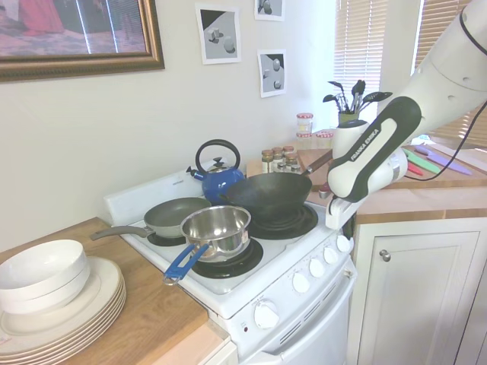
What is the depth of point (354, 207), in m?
0.790
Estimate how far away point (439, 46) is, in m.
0.428
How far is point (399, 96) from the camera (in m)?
0.481
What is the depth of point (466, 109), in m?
0.450
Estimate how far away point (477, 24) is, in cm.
37.5
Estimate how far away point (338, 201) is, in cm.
73.3
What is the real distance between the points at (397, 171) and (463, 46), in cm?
27.7
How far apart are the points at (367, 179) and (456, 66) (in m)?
0.227
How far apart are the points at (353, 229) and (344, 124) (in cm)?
31.6
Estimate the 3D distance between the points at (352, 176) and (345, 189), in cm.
3.4
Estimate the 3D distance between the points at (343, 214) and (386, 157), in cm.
26.3
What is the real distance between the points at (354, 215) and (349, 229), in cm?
4.1
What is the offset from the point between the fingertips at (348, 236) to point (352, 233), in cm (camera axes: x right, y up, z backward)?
0.5, 1.2, 1.7
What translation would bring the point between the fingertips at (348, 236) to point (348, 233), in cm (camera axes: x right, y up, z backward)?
-0.8, 1.2, 1.8
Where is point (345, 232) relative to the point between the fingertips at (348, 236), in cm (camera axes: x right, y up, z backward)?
-1.4, 1.6, 1.5
